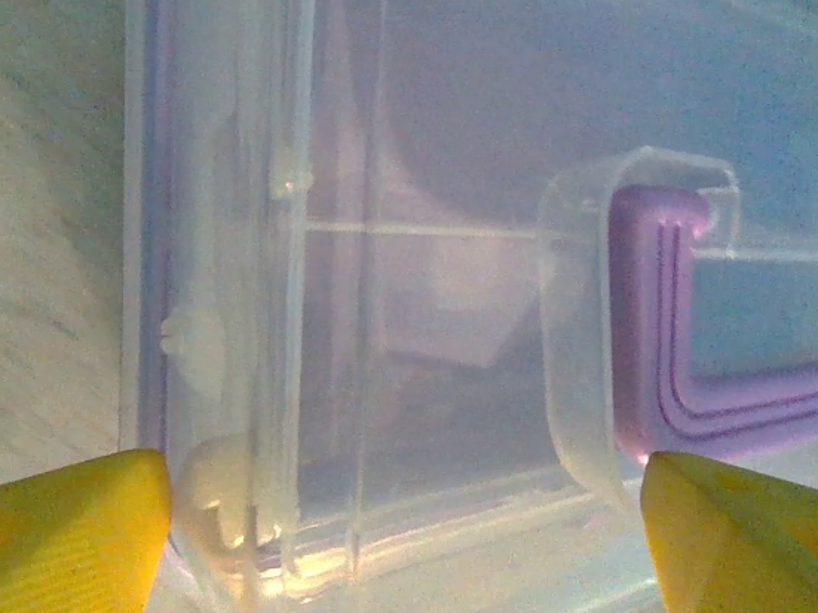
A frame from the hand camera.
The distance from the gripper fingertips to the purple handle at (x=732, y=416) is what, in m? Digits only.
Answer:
0.252
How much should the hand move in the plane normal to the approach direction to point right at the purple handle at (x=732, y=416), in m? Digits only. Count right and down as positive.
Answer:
[0.161, 0.118]
